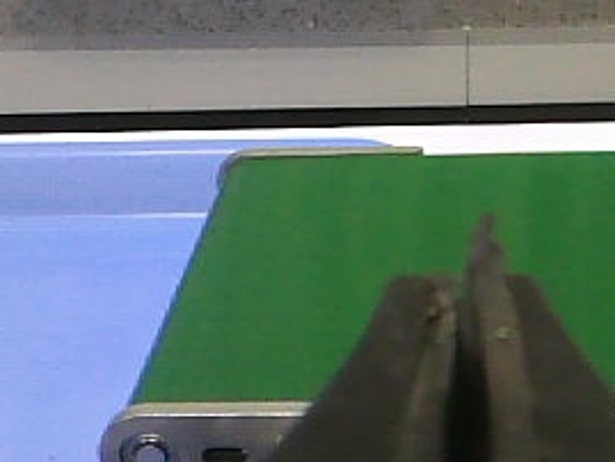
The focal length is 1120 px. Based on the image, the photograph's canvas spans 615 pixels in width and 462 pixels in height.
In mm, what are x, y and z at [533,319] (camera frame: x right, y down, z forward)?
(21, 8, 107)

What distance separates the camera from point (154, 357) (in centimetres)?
34.1

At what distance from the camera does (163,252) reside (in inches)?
20.05

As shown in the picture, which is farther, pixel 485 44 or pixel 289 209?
pixel 485 44

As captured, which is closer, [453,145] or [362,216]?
[362,216]

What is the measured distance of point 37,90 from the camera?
0.635 metres

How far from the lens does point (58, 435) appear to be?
41.2cm

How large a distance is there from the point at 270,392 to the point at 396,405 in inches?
9.18

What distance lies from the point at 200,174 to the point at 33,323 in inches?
4.16

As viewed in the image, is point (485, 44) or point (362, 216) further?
point (485, 44)

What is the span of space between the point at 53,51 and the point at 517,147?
254 mm

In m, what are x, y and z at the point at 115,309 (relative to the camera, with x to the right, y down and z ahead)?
(-0.076, 0.031, 0.475)

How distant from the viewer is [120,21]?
0.603 m

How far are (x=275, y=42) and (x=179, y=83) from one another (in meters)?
0.060

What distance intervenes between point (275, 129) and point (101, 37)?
10.4 centimetres

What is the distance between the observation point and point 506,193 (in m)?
0.406

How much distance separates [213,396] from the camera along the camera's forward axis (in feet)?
1.055

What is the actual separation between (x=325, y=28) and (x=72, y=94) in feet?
0.480

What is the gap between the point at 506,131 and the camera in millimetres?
602

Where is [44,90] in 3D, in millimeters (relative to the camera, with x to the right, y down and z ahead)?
(-142, -78, 635)

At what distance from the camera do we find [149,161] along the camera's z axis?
53.6 cm
